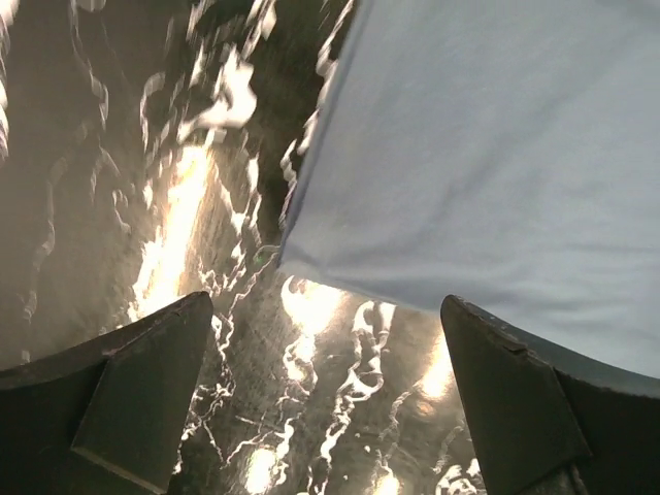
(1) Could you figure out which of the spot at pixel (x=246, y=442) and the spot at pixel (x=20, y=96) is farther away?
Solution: spot at pixel (x=246, y=442)
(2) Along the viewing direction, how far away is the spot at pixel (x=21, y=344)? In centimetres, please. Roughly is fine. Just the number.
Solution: 26
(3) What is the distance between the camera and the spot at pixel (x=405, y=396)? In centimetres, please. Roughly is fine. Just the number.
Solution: 30
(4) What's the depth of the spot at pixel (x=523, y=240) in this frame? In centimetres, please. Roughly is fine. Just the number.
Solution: 28
